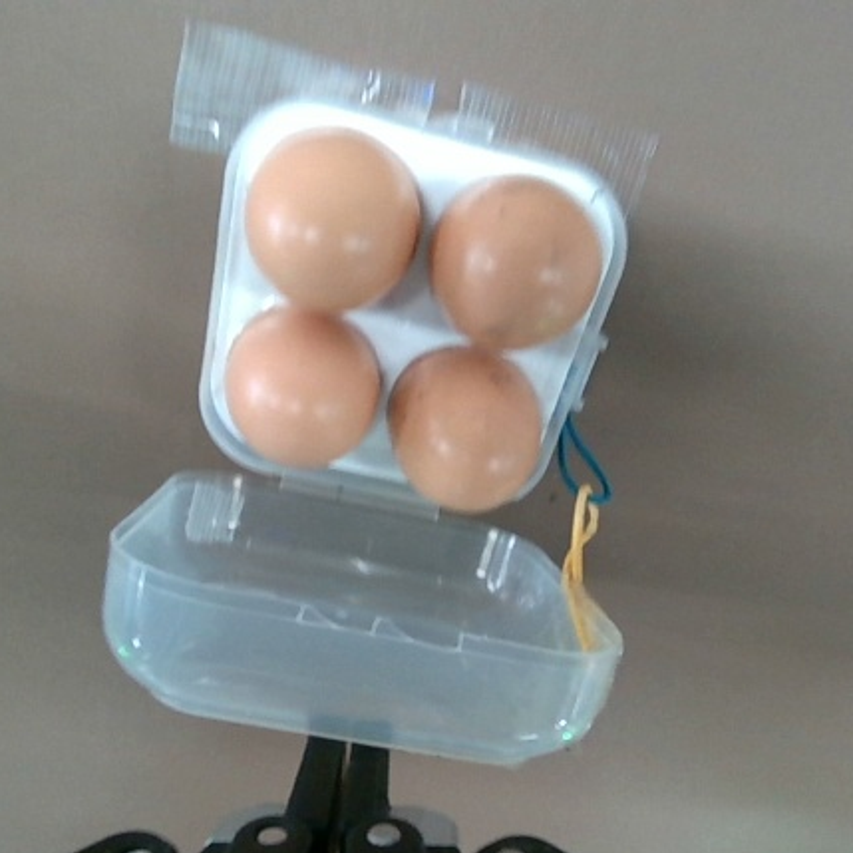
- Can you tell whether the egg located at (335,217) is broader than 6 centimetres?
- no
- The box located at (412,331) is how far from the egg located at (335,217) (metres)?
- approximately 0.040 metres
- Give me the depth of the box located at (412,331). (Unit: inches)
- approximately 8.2 inches
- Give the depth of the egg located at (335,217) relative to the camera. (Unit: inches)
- approximately 7.1 inches
